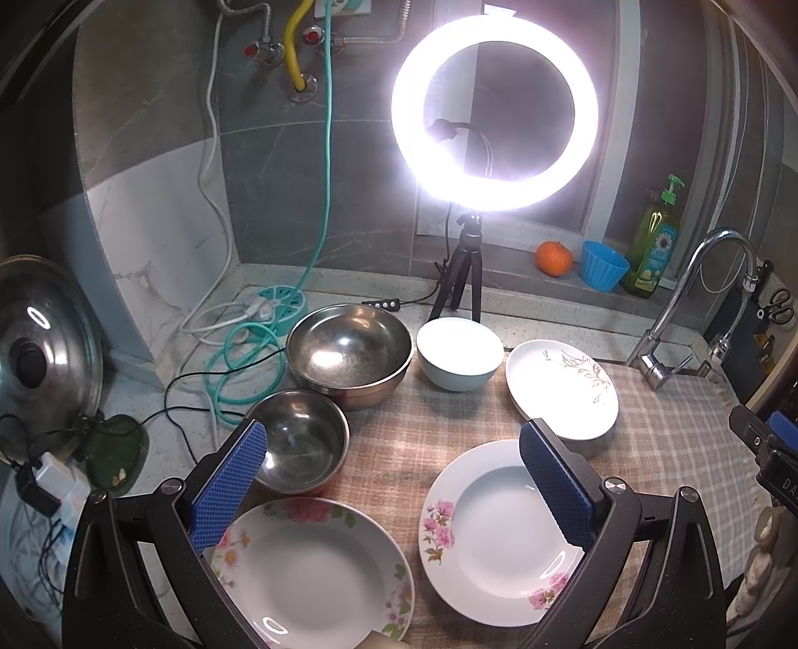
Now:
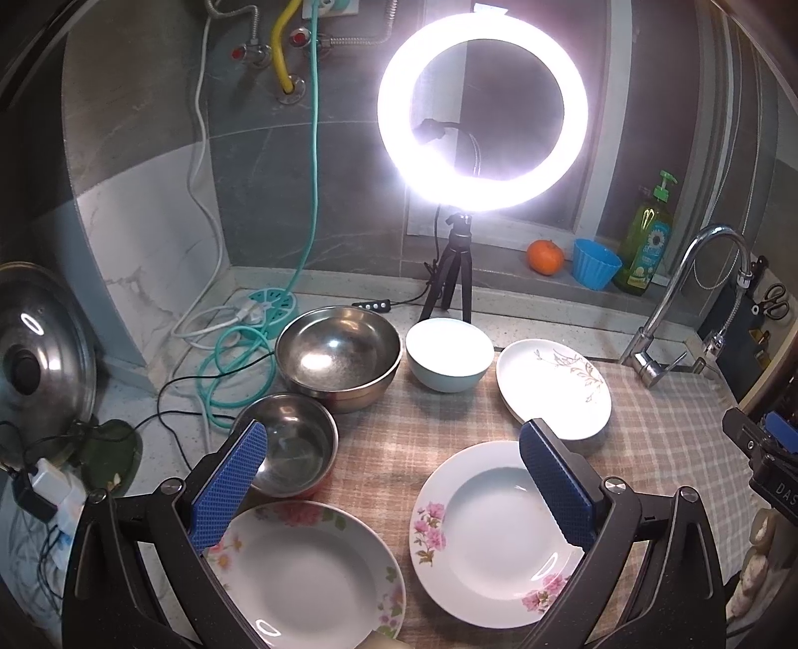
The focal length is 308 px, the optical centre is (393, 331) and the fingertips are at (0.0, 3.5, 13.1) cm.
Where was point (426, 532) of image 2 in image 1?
[436, 530]
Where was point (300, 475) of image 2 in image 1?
[310, 472]
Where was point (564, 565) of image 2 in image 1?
[571, 564]
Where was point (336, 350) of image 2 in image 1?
[347, 348]
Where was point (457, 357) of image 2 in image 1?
[467, 356]
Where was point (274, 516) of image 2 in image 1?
[282, 512]
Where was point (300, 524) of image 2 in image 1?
[309, 520]
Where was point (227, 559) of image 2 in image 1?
[234, 555]
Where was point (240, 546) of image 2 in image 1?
[248, 543]
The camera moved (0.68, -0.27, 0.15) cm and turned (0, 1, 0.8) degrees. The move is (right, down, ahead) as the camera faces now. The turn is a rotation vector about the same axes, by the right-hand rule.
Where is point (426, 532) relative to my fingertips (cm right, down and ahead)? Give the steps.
Match in image 1: (436, 530)
Lens distortion: too large to triangulate
Depth ≈ 23.3 cm
Right of the camera ≈ 3.0 cm
Down from the camera ≈ 18.1 cm
Offset = (right, down, depth) - fingertips = (3.0, 18.1, 23.3) - (0.0, 3.5, 13.1) = (3.0, 14.6, 10.2) cm
Between the fingers? no
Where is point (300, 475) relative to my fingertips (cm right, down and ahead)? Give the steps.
Match in image 1: (310, 472)
Lens distortion: too large to triangulate
Depth ≈ 28.1 cm
Right of the camera ≈ -9.5 cm
Down from the camera ≈ 14.8 cm
Offset = (right, down, depth) - fingertips = (-9.5, 14.8, 28.1) - (0.0, 3.5, 13.1) = (-9.5, 11.3, 15.0) cm
Between the fingers? no
